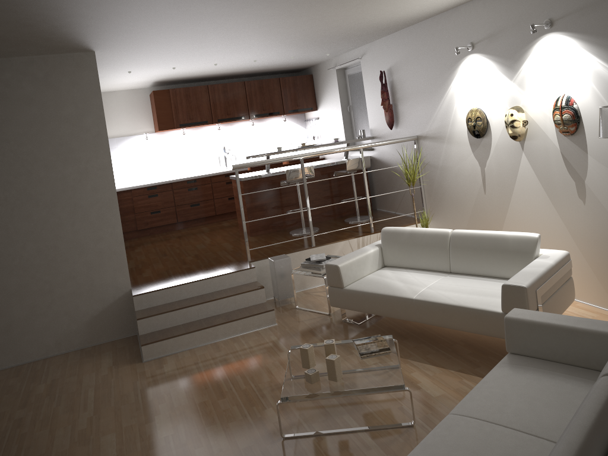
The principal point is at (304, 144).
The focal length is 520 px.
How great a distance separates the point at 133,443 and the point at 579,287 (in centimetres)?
365

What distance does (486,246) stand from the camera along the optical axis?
421cm

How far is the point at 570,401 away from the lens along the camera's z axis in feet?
7.77

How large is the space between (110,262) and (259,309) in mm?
1523

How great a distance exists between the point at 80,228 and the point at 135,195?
3.04 m

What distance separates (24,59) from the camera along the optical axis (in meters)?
4.82

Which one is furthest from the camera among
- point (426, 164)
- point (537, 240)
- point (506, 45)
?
point (426, 164)

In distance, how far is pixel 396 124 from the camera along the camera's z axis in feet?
22.2

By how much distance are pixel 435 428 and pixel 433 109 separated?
409 centimetres

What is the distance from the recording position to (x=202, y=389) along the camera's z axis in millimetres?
3815

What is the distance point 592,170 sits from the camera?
163 inches

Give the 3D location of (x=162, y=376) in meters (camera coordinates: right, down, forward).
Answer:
(-1.12, 1.83, 4.12)

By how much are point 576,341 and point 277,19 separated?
3395 mm

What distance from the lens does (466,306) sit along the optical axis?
3704 mm

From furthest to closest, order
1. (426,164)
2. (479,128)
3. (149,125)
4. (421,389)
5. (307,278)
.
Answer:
(149,125) > (426,164) > (307,278) > (479,128) > (421,389)

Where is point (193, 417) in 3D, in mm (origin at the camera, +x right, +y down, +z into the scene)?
(-734, 1804, 3445)

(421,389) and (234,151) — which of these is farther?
(234,151)

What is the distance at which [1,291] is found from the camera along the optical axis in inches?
186

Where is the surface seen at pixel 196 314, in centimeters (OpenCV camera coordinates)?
(-101, 159, 485)

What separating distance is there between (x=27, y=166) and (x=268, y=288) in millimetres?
2689

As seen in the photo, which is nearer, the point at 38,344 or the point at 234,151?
the point at 38,344

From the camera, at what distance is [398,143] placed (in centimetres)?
677
